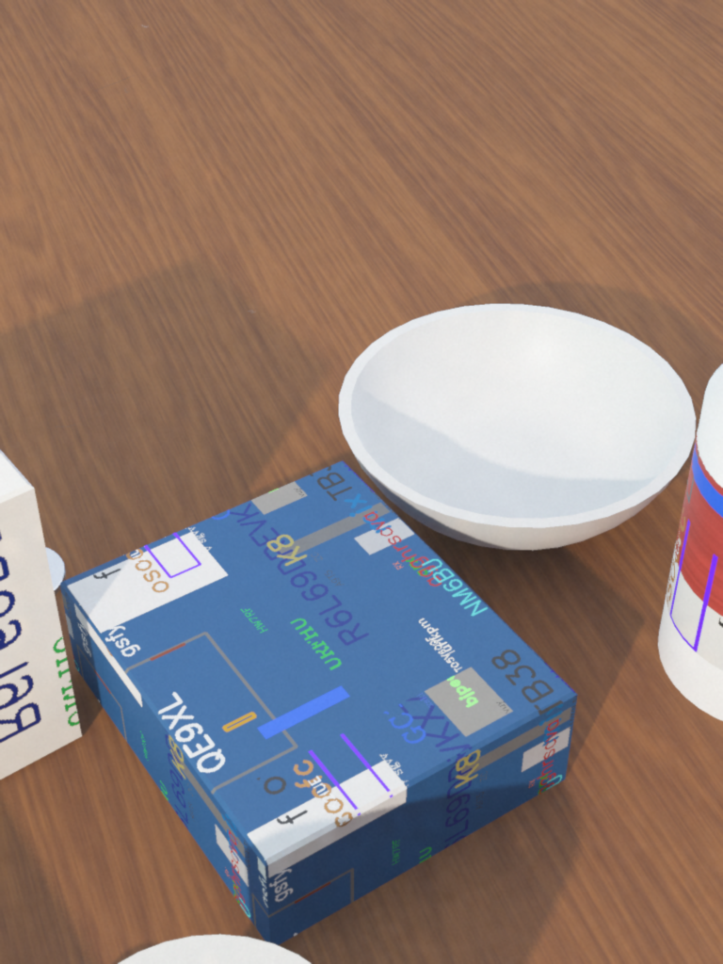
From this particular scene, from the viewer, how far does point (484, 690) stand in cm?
30.1

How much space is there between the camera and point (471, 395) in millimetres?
405

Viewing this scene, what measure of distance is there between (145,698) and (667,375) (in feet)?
0.530

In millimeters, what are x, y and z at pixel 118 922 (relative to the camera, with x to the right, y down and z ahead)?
(-47, 86, 294)

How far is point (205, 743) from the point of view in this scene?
11.44 inches

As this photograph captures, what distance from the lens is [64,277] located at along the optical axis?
462 millimetres

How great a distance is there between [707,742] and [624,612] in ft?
0.134

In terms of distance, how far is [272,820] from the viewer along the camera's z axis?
0.910 feet

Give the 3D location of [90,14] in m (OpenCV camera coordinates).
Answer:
(-0.108, -0.186, 0.601)

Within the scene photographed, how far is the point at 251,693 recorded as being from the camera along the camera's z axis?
0.300m

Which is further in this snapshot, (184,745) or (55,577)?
(55,577)

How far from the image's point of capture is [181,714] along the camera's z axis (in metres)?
0.296

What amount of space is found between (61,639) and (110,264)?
18.9cm

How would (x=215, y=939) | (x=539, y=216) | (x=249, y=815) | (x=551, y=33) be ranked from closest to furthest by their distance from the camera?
1. (x=215, y=939)
2. (x=249, y=815)
3. (x=539, y=216)
4. (x=551, y=33)

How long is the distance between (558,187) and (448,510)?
194 mm

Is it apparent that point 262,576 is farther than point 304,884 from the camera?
Yes

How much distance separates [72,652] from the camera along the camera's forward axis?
339 mm
